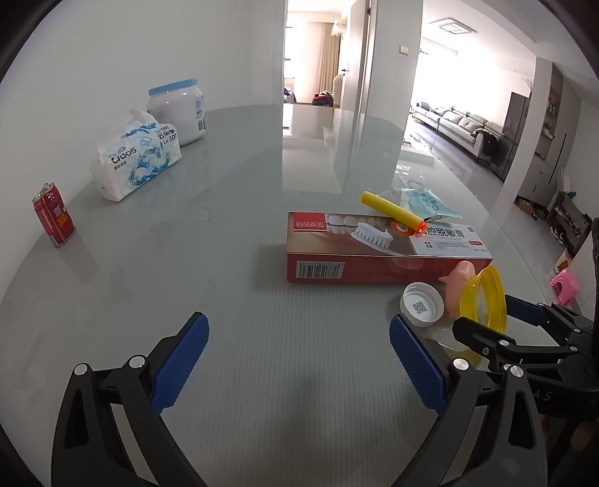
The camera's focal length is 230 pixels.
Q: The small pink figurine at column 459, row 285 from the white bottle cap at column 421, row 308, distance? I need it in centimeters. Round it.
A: The direct distance between the small pink figurine at column 459, row 285 and the white bottle cap at column 421, row 308 works out to 4 centimeters.
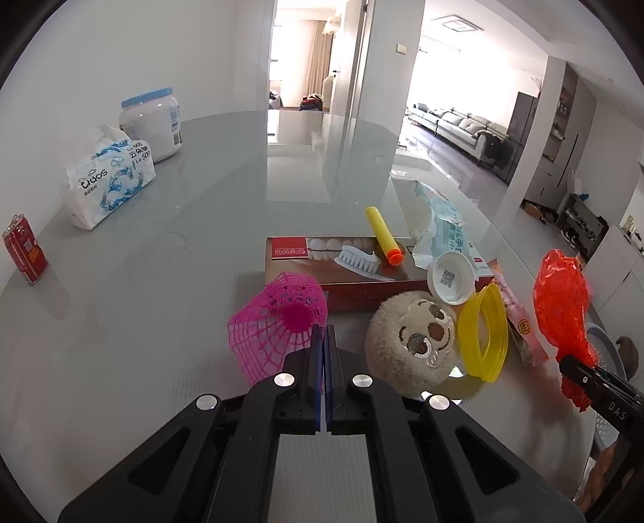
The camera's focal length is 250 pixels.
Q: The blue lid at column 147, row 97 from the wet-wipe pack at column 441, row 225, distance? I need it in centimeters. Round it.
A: The direct distance between the blue lid at column 147, row 97 and the wet-wipe pack at column 441, row 225 works out to 55 centimeters.
